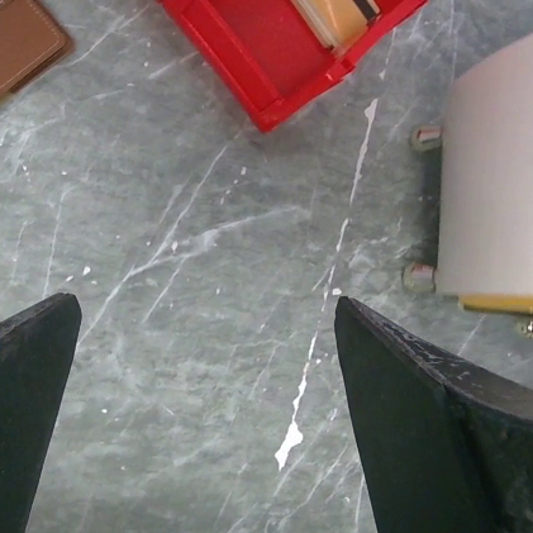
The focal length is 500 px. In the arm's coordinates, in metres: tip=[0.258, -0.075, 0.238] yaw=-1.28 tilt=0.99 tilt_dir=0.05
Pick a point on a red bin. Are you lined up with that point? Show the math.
Red bin: at (246, 75)
Spot straight below the gripper: (123, 297)
Error right in the picture ≈ 0.079 m
Error up in the picture ≈ 0.162 m
Picture right, in the arm's axes = (cos(yaw), sin(yaw)) = (cos(-1.28), sin(-1.28)) = (0.287, -0.958)
Picture up, in the arm's axes = (-sin(yaw), cos(yaw)) = (0.958, 0.287)
Move = error right × picture right + error up × picture up = 0.079 × (0.287, -0.958) + 0.162 × (0.958, 0.287) = (0.178, -0.029) m
Target = tip + move = (0.258, -0.075) + (0.178, -0.029) = (0.436, -0.104) m
Distance to move = √(0.178² + (-0.029)²) = 0.180 m
Lined up (within 0.02 m)? 0.180 ≥ 0.02, so no
